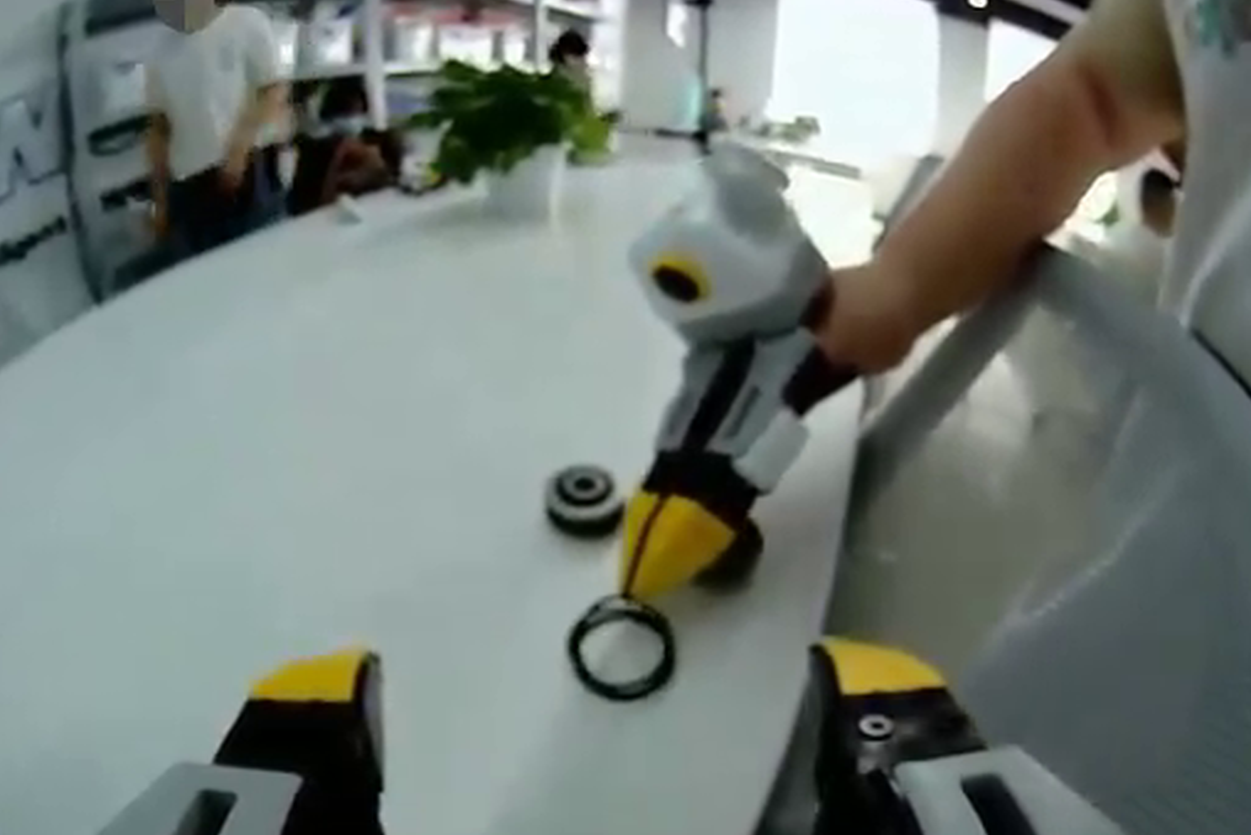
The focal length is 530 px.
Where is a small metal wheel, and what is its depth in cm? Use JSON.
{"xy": [582, 491], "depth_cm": 27.7}
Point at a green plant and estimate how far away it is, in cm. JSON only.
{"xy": [506, 114], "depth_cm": 75.6}
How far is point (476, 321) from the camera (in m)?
0.505
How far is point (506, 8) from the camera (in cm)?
271.6
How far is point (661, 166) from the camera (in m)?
1.522
